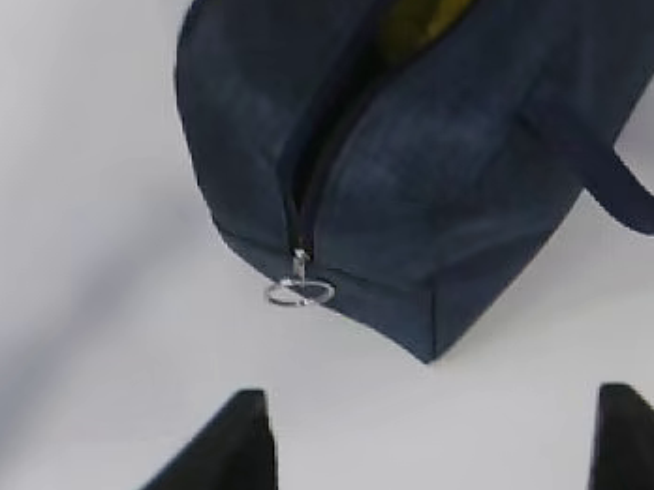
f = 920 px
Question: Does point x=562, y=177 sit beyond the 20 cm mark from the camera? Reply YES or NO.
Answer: YES

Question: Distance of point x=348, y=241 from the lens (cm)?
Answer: 31.8 cm

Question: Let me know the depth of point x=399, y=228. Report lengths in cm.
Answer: 30.6 cm

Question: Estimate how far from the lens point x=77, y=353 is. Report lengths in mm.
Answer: 480 mm

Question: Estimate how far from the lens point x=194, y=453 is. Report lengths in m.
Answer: 0.100 m

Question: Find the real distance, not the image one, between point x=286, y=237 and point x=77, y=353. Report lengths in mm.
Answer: 193 mm

